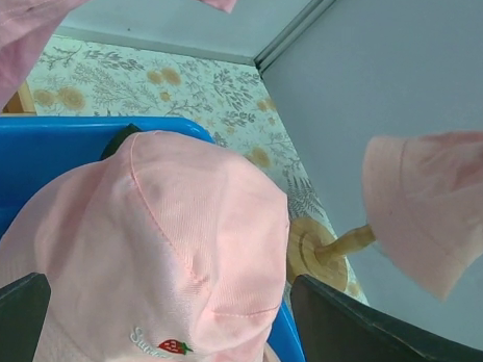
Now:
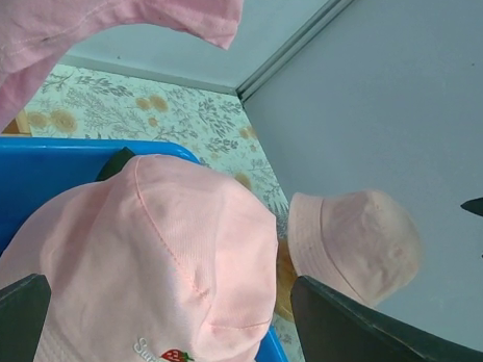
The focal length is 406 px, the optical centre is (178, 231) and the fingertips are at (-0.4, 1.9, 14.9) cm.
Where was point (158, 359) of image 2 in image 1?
[156, 349]
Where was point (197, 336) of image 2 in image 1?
[195, 326]
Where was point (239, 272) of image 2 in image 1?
[245, 255]
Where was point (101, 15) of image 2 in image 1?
out of view
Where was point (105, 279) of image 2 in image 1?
[99, 265]
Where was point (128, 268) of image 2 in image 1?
[122, 254]
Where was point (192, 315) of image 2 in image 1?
[190, 304]
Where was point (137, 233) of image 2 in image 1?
[131, 217]
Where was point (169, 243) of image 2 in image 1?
[164, 227]
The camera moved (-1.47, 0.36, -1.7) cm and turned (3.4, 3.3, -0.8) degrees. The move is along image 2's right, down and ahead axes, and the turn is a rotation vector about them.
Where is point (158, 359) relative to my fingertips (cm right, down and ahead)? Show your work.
Same point in image 1: (156, 349)
Lens distortion: small
Corrected for the turn = (156, 349) rotated by (-3.4, -3.3, 0.8) degrees = (130, 376)
Disparity in x = 130 - 158 = -28 px
Pixels from centre = 130 - 178 = -48 px
Depth = (focal length * move right - pixels from centre * move ahead) / disparity = (406 * (-1.47) - (-48) * (-1.7)) / (-28) = (-596.82 - 81.6) / (-28) = -678.42 / (-28) = 24.2 cm
Right of the camera = (x - centre x) * depth / focal length = (158 - 178) * 24.2 / 406 = -1.2 cm
Down from the camera = (y - centre y) * depth / focal length = (359 - 231) * 24.2 / 406 = 7.6 cm
From the fingertips = (right, down, depth) - fingertips = (-1.2, 7.6, 24.2) - (-0.4, 1.9, 14.9) = (-0.8, 5.7, 9.3) cm
If I closed now, would that point be between the fingertips? no
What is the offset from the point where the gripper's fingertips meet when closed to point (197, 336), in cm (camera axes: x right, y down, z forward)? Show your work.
Same point in image 1: (195, 326)
Lens distortion: small
Corrected for the turn = (195, 326) rotated by (-3.4, -3.3, 0.8) degrees = (170, 352)
Disparity in x = 170 - 197 = -27 px
Pixels from centre = 170 - 178 = -8 px
Depth = (focal length * move right - pixels from centre * move ahead) / disparity = (406 * (-1.47) - (-8) * (-1.7)) / (-27) = (-596.82 - 13.6) / (-27) = -610.42 / (-27) = 22.6 cm
Right of the camera = (x - centre x) * depth / focal length = (197 - 178) * 22.6 / 406 = 1.1 cm
Down from the camera = (y - centre y) * depth / focal length = (336 - 231) * 22.6 / 406 = 5.8 cm
From the fingertips = (right, down, depth) - fingertips = (1.1, 5.8, 22.6) - (-0.4, 1.9, 14.9) = (1.5, 3.9, 7.7) cm
If I closed now, would that point be between the fingertips? no
